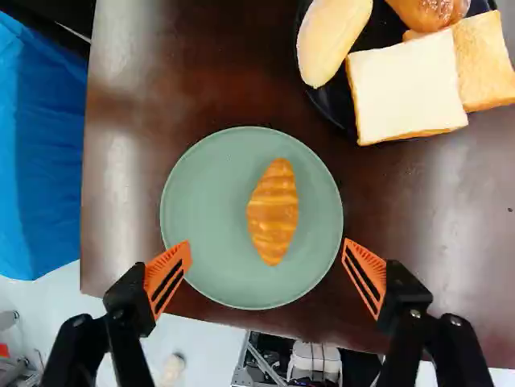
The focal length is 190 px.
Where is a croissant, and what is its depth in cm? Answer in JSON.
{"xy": [273, 212], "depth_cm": 23.5}
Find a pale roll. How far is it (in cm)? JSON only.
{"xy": [331, 36], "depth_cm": 20.1}
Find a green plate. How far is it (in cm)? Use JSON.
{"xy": [194, 193], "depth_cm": 28.4}
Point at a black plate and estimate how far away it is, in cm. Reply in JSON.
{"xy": [326, 103], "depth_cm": 25.4}
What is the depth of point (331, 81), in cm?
25.1
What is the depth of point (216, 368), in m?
1.130
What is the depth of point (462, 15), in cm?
19.1
